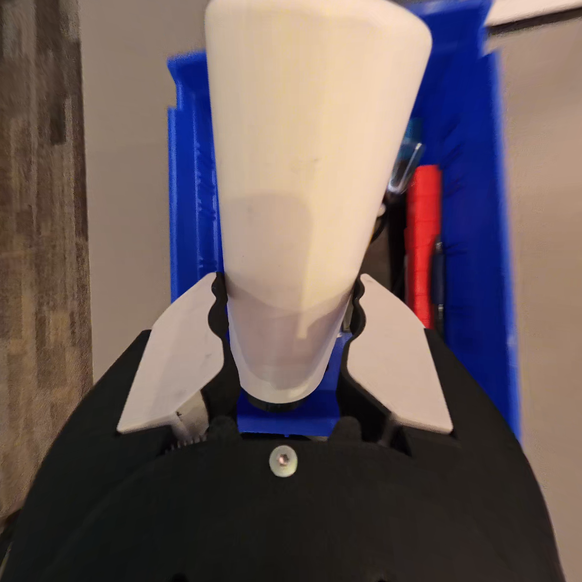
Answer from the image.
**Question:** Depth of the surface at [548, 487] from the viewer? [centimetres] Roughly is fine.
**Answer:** 22 cm

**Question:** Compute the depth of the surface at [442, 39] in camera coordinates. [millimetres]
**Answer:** 163 mm

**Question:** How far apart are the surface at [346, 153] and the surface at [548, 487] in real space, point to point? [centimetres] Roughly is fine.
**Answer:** 34 cm

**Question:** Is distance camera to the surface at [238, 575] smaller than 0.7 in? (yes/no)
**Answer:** no

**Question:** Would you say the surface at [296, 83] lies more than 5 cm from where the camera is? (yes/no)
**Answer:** yes

